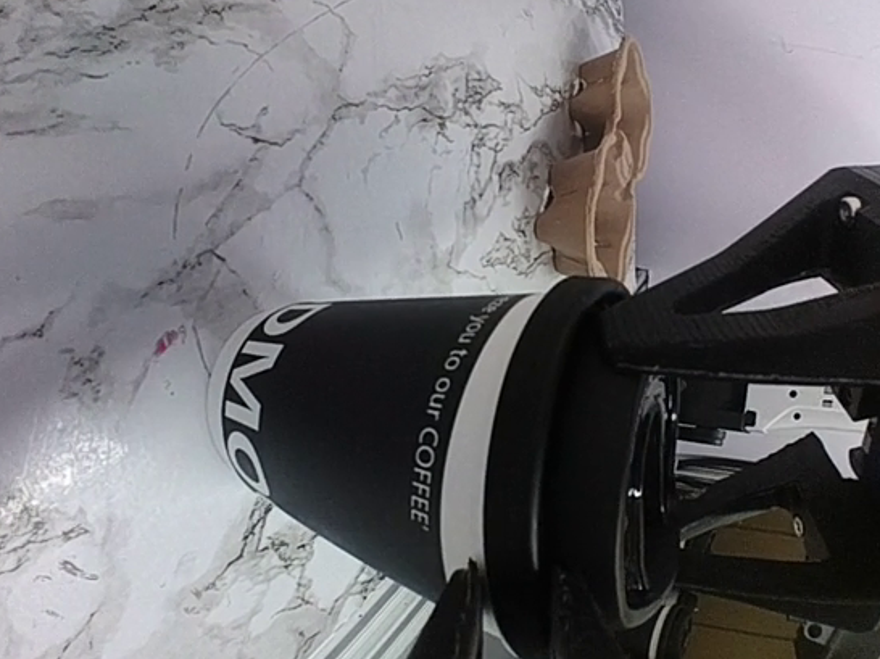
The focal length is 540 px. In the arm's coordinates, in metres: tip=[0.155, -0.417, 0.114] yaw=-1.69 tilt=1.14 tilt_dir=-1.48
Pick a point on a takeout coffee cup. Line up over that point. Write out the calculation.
Takeout coffee cup: pixel (387, 443)
Going straight down, the gripper lands at: (377, 544)
Gap right in the picture ≈ 0.001 m
Gap up in the picture ≈ 0.025 m
Picture right, in the arm's axes = (cos(yaw), sin(yaw)) = (cos(-1.69), sin(-1.69)) = (-0.119, -0.993)
Picture up, in the arm's axes = (-sin(yaw), cos(yaw)) = (0.993, -0.119)
Move = gap right × picture right + gap up × picture up = 0.001 × (-0.119, -0.993) + 0.025 × (0.993, -0.119) = (0.025, -0.004) m
Goal = tip + move = (0.155, -0.417) + (0.025, -0.004) = (0.180, -0.421) m
Length of the move = √(0.025² + (-0.004)²) = 0.025 m
Already lined up (within 0.02 m)? 0.025 ≥ 0.02, so no
